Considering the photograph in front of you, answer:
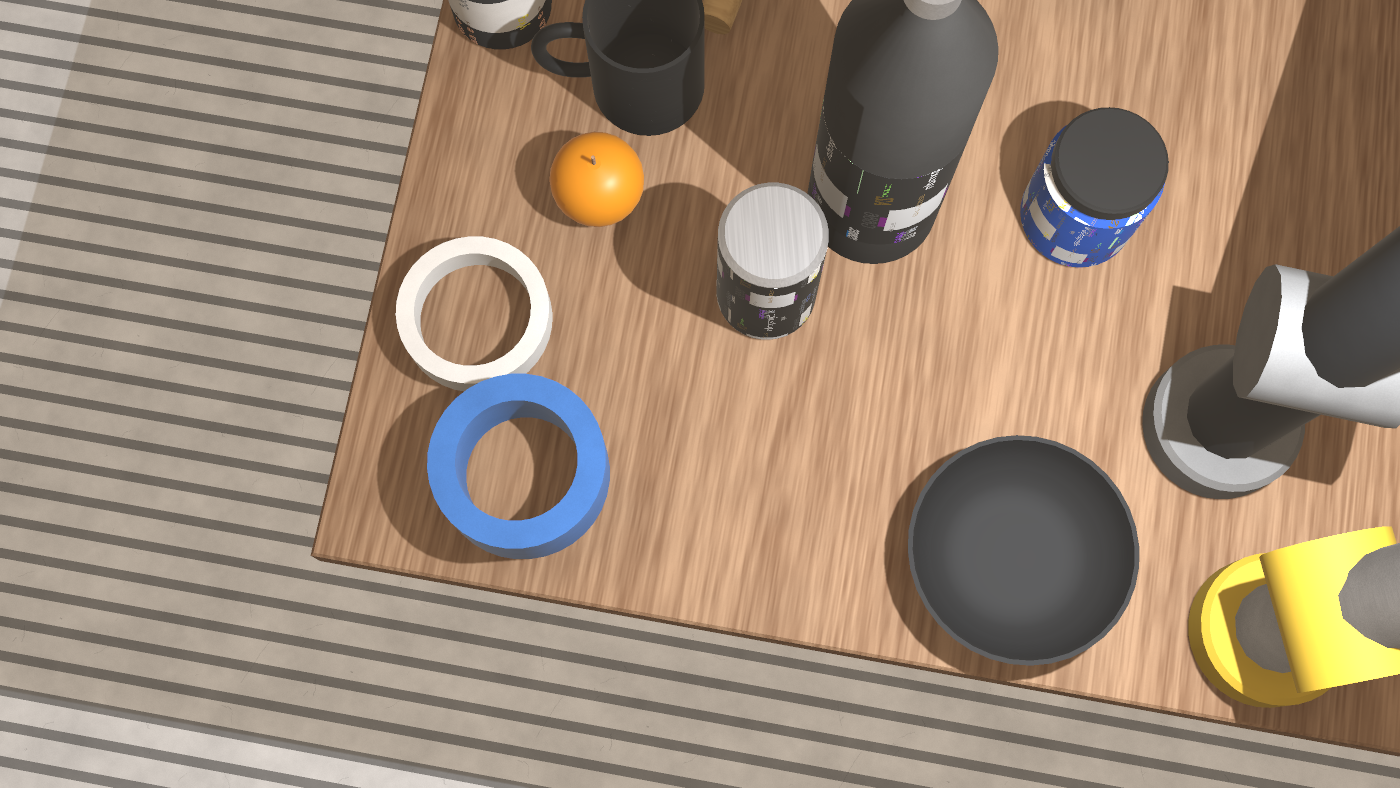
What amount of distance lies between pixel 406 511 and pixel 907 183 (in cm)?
38.2

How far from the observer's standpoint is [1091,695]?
1.005 meters

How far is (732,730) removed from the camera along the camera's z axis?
1.618 meters

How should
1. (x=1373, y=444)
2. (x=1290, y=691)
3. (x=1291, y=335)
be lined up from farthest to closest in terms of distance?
(x=1373, y=444)
(x=1290, y=691)
(x=1291, y=335)

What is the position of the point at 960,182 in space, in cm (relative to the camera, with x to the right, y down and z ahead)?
(17.6, -14.3, 108.5)

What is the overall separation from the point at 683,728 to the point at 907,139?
2.952ft

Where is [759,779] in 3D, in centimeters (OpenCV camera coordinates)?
(6.0, 38.6, 160.6)

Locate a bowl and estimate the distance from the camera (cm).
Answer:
[1023, 550], 102.2 cm

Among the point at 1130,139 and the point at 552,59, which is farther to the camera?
the point at 552,59

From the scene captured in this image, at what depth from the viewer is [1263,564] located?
89.2 centimetres

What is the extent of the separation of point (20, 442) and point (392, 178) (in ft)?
1.577

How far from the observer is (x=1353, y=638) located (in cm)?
84.4

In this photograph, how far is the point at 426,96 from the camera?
1.101 m

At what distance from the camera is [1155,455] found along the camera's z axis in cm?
102.8

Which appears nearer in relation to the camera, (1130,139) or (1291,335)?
(1291,335)

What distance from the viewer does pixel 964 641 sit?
3.199ft

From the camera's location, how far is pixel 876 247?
3.409 ft

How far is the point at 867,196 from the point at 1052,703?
835 mm
